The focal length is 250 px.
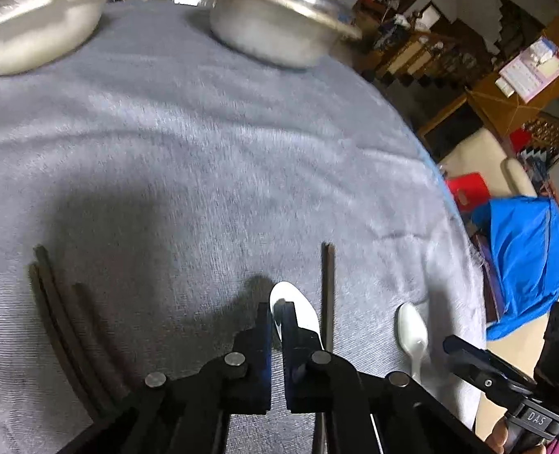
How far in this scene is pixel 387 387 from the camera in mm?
56

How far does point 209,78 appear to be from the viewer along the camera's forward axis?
209mm

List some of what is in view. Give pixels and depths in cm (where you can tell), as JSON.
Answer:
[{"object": "blue garment", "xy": [526, 259]}, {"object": "lidded metal pot", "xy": [280, 33], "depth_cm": 23.2}, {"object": "white spoon", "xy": [300, 312]}, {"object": "round table", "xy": [190, 148], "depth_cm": 16.1}]

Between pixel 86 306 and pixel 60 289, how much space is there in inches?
0.69

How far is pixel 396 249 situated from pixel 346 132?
0.476ft

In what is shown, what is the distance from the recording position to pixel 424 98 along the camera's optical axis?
2.343 m

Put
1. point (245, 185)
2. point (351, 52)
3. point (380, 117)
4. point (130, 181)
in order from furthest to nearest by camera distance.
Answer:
1. point (351, 52)
2. point (380, 117)
3. point (245, 185)
4. point (130, 181)

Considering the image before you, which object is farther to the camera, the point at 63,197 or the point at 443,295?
the point at 443,295

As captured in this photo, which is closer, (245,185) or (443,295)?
(245,185)

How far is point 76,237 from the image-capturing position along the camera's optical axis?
0.101m

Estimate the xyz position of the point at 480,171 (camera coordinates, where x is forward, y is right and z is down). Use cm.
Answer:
(128.4, 136.8, -41.0)

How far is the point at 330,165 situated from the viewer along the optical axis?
0.226 metres

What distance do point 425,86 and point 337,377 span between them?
3.612m

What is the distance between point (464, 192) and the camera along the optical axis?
1.350 metres

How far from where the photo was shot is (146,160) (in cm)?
14.1

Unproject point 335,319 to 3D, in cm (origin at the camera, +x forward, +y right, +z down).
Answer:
(15.6, 3.8, 6.1)

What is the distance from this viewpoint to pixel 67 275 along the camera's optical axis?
91 millimetres

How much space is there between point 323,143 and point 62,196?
22.4 cm
